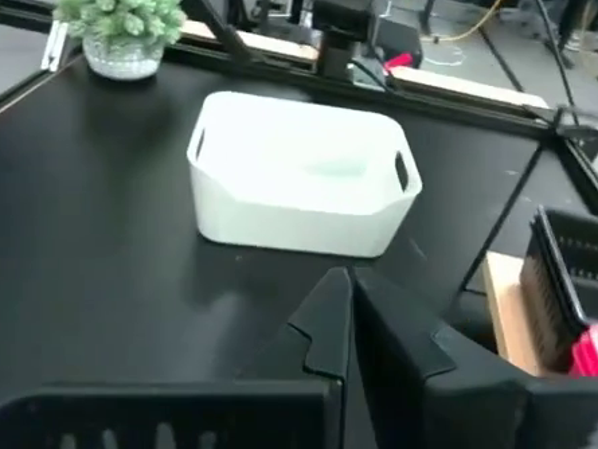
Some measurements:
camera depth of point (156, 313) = 34.3 cm.
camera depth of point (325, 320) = 7.7 cm.
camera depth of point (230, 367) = 31.5 cm.
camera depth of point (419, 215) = 48.8 cm.
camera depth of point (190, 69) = 71.3 cm.
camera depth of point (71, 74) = 63.8 cm.
